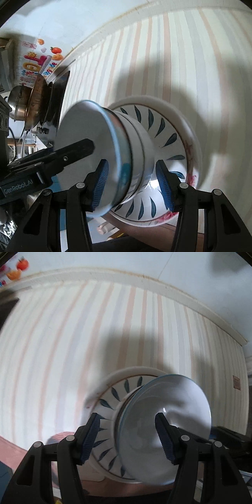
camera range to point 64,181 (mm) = 141
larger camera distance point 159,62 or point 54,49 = point 54,49
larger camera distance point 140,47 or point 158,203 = point 140,47
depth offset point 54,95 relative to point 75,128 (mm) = 338
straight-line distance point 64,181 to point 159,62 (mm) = 254
